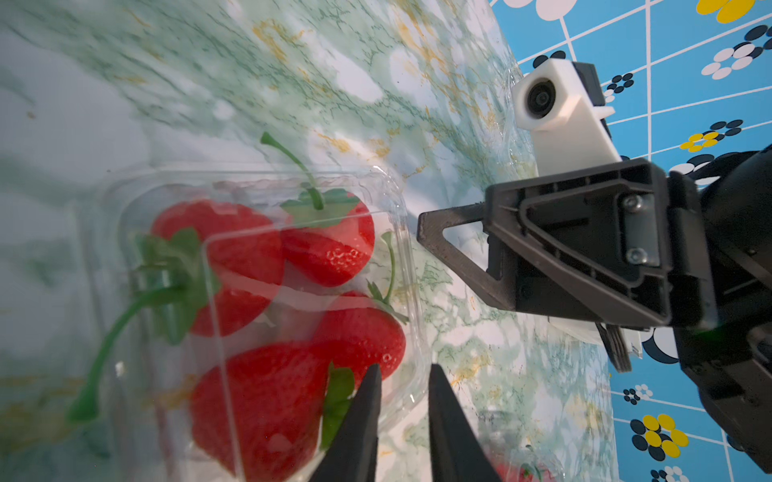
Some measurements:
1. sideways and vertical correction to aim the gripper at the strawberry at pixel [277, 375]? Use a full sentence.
In its own frame, the gripper should go toward the strawberry at pixel [277, 375] by 42 millimetres to the left and 2 millimetres up.
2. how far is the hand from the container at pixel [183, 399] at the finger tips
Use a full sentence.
The straight-line distance between the gripper tips and the container at pixel [183, 399] is 75 millimetres.
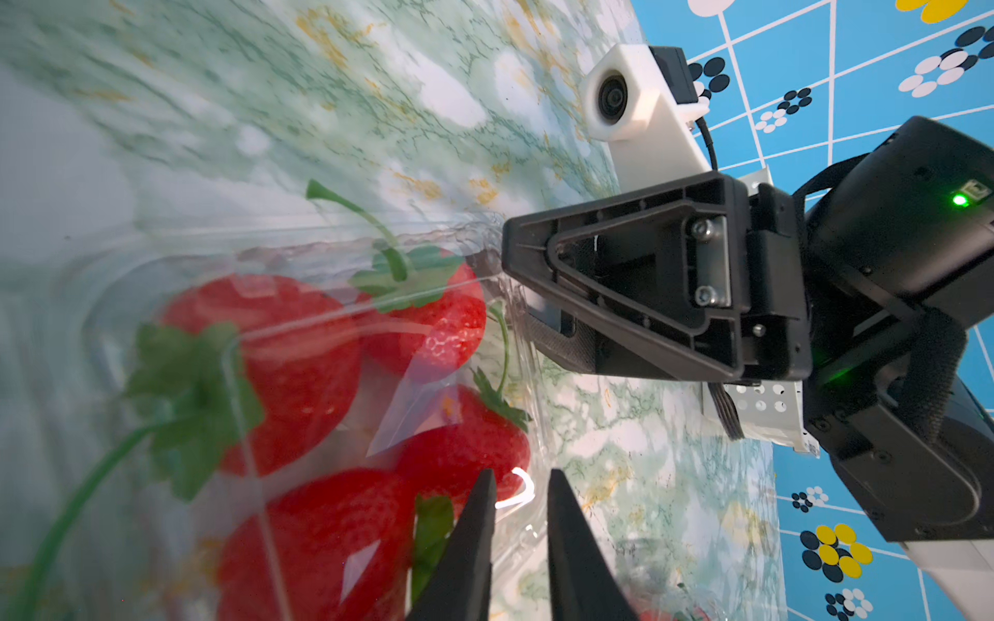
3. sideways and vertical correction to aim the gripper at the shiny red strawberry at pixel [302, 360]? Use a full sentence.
In its own frame, the gripper should go toward the shiny red strawberry at pixel [302, 360] by 54 millimetres to the left and 33 millimetres up.
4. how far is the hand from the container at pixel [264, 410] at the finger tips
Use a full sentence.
The straight-line distance between the gripper tips and the container at pixel [264, 410] is 66 millimetres.
